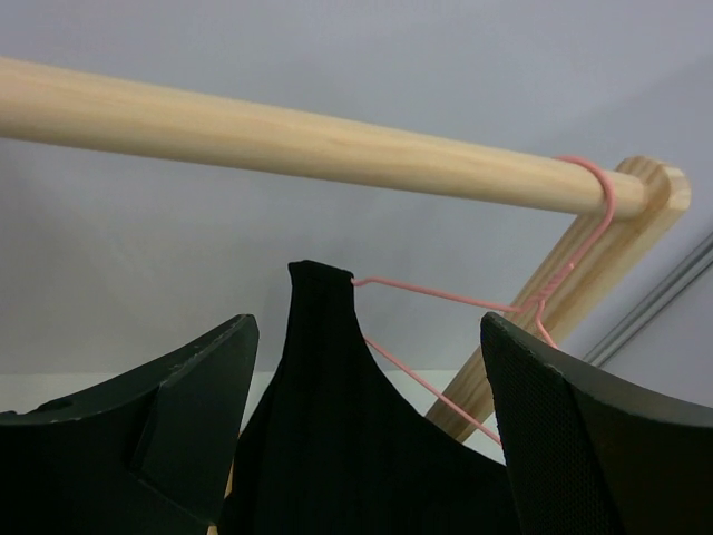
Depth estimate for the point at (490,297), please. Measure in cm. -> ~72.6 cm
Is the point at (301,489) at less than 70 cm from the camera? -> Yep
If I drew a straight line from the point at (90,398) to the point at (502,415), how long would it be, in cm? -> ~10.0 cm
